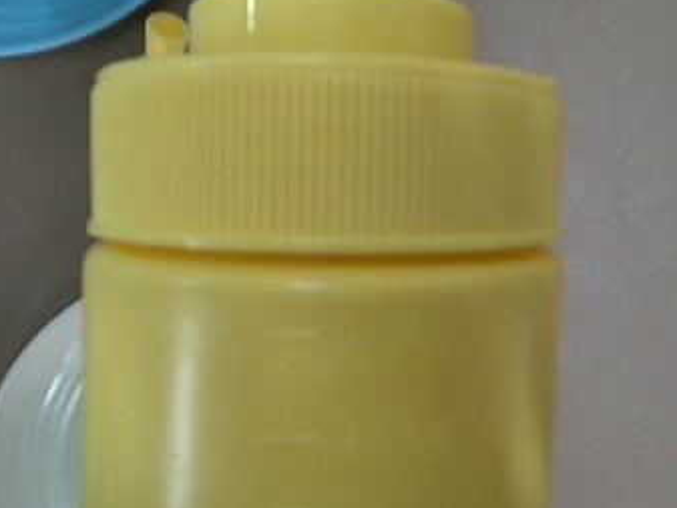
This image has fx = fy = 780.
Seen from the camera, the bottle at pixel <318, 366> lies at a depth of 7.9cm.
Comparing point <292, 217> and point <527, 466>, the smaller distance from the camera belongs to point <292, 217>.
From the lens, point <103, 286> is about 9.0cm away.
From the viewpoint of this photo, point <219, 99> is 8.0cm away.
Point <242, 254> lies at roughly 8.1cm from the camera.
